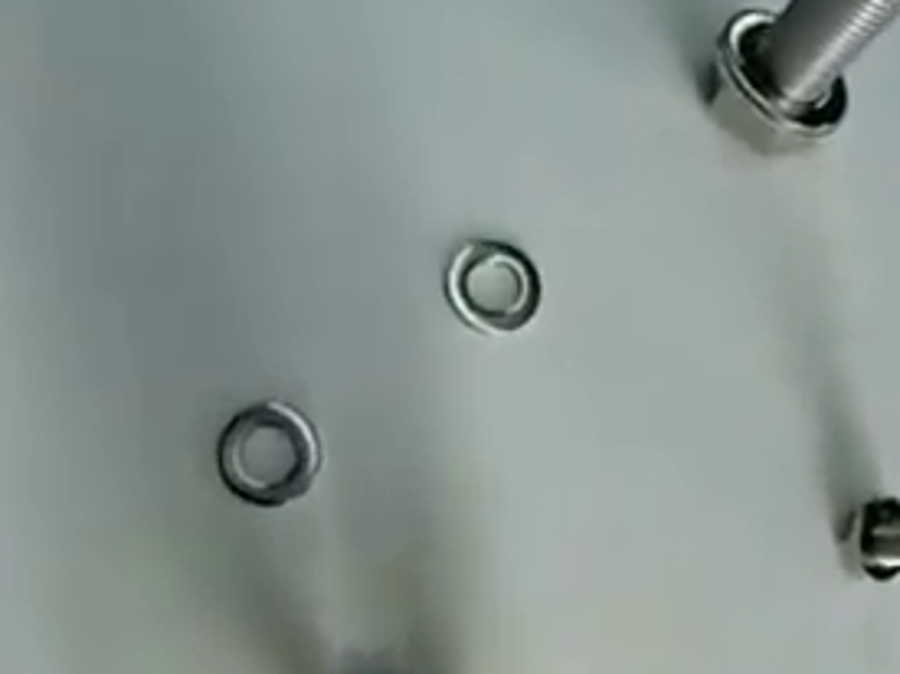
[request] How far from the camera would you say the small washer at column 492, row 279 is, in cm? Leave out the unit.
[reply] 13.1
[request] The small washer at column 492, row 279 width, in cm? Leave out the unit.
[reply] 1.9
